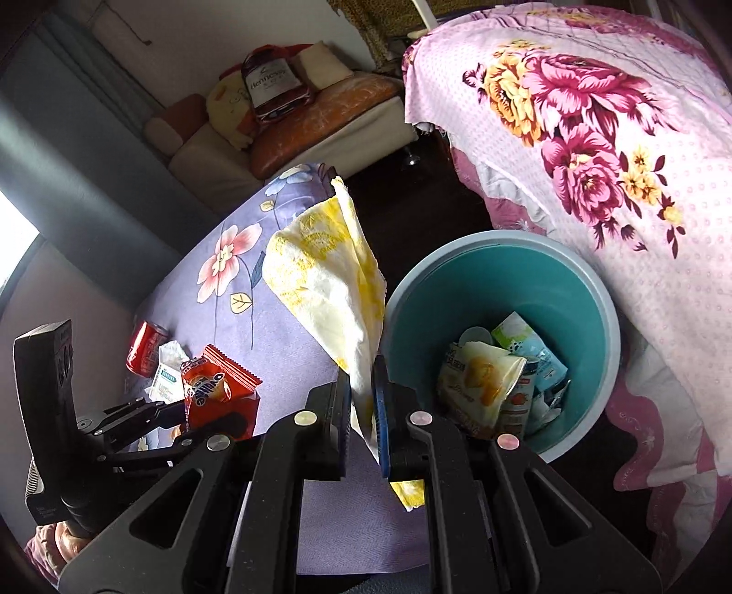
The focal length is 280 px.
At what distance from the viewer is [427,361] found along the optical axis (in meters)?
0.349

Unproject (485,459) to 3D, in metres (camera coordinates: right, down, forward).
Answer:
(0.036, 0.048, 0.066)

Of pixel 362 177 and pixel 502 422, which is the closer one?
pixel 502 422

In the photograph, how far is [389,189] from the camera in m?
1.163

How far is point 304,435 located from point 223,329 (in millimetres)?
308

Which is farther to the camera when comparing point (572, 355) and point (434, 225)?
point (434, 225)

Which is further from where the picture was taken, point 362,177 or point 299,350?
point 362,177

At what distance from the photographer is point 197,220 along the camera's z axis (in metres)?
0.893

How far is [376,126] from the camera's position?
929 mm

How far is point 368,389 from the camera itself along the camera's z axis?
10.5 centimetres

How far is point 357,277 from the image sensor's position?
0.370 feet

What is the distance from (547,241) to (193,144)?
3.688ft

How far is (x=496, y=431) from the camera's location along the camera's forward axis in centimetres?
28.9

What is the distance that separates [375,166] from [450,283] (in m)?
1.099

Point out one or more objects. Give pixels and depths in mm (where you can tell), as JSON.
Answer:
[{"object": "pink flowered cloth", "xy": [617, 160]}, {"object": "yellow-and-white crumpled napkin", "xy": [330, 283], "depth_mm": 105}, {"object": "sofa", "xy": [298, 133], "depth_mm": 913}, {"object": "teal bin", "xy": [571, 297], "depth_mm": 236}]

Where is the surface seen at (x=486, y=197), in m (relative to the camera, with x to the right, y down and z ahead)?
(0.249, -0.195, 0.501)

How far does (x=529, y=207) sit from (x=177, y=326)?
0.647m

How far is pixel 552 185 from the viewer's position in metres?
0.274
